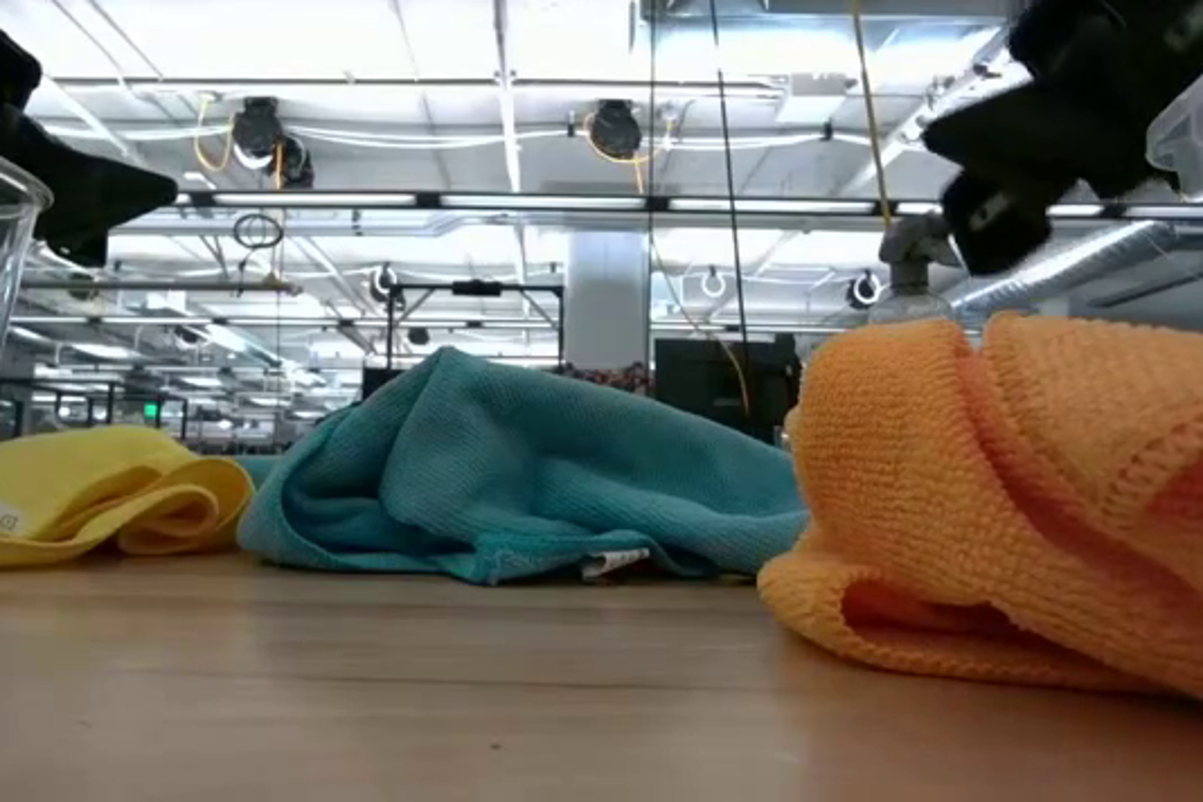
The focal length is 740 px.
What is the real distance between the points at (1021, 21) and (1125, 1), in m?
0.047
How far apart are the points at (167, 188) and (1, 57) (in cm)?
11.1
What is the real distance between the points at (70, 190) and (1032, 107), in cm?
46.2
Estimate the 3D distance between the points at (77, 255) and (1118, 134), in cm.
54.0
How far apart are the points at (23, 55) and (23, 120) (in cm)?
7.0
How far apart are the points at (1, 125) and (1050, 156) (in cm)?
48.7
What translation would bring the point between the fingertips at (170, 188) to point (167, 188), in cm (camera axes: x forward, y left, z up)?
-0.5, -0.1, -0.1
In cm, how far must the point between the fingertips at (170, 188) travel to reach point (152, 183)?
1.0
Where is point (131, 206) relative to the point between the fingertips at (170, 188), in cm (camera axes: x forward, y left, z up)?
-0.6, 1.8, -1.1
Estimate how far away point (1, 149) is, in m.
0.358
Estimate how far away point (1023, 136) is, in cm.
31.5
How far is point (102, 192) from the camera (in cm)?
38.4
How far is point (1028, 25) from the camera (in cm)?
37.3
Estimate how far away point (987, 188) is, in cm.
41.5
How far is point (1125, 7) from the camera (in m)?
0.331
